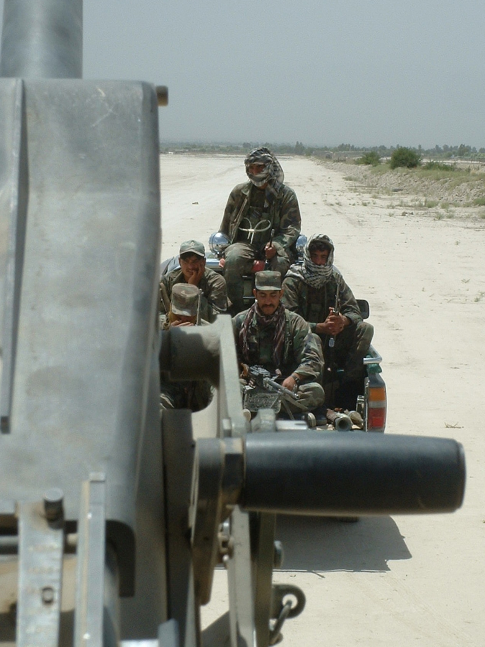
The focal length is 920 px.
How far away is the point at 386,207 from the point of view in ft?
130

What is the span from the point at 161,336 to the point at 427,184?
51622 mm

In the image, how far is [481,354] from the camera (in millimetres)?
12178

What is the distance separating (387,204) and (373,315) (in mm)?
27790

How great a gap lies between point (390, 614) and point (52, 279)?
14.6ft

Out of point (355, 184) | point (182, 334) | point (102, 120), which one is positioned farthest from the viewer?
point (355, 184)

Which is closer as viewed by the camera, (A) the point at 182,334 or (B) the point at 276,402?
(A) the point at 182,334

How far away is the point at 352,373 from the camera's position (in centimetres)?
740

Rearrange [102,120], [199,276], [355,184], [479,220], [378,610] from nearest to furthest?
1. [102,120]
2. [378,610]
3. [199,276]
4. [479,220]
5. [355,184]

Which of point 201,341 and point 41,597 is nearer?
point 41,597

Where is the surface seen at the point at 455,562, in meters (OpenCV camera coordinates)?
(1.45, 1.62, 6.20)

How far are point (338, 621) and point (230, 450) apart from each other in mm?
4267

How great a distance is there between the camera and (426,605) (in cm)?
559

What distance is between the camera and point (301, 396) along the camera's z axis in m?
6.64

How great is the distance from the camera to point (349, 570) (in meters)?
6.06

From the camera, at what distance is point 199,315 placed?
313 inches

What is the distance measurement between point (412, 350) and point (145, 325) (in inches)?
429

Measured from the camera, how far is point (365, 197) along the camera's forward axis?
4621 centimetres

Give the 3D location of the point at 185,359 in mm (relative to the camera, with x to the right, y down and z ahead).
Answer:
(-158, 99, 2529)

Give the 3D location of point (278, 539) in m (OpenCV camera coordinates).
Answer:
(0.26, 1.55, 6.59)

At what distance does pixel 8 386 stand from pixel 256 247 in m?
8.30

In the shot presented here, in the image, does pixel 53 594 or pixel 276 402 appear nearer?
pixel 53 594

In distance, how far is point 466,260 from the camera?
72.9 feet
